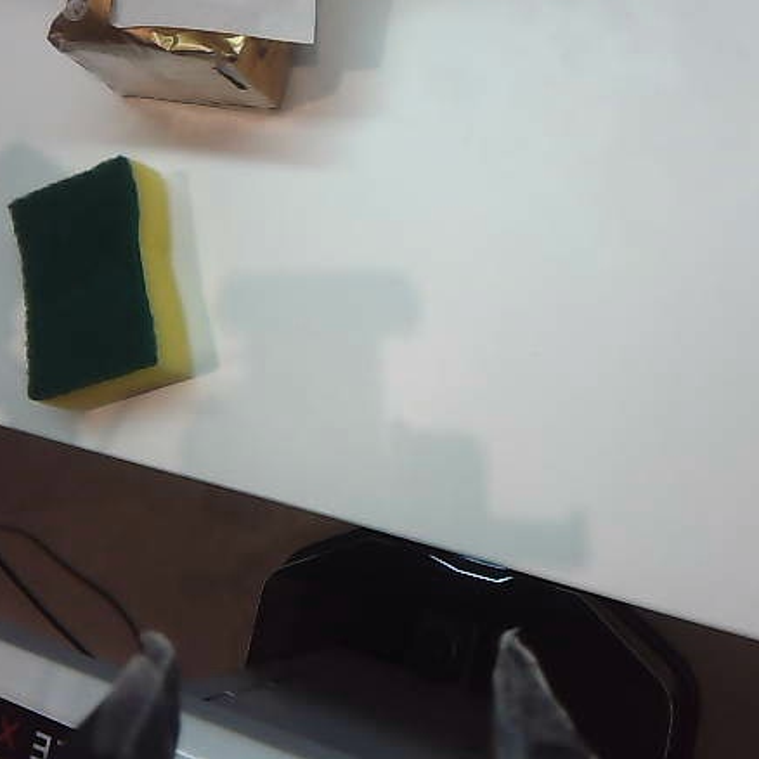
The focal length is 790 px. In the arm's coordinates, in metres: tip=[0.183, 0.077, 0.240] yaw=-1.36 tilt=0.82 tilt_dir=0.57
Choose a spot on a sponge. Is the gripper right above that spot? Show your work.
Sponge: at (101, 276)
Where the gripper would land: (602, 553)
Gap right in the image: about -0.219 m
Gap up in the image: about 0.117 m
Image right, in the arm's axes = (cos(yaw), sin(yaw)) = (cos(-1.36), sin(-1.36)) = (0.209, -0.978)
Image up, in the arm's axes = (-sin(yaw), cos(yaw)) = (0.978, 0.209)
Move = gap right * image right + gap up * image up = -0.219 * (0.209, -0.978) + 0.117 * (0.978, 0.209) = (0.069, 0.239) m
New position = tip + move = (0.183, 0.077) + (0.069, 0.239) = (0.252, 0.316) m
Distance to move = sqrt(0.069^2 + 0.239^2) = 0.249 m
Lined up (within 0.02 m)? 0.249 >= 0.02, so no
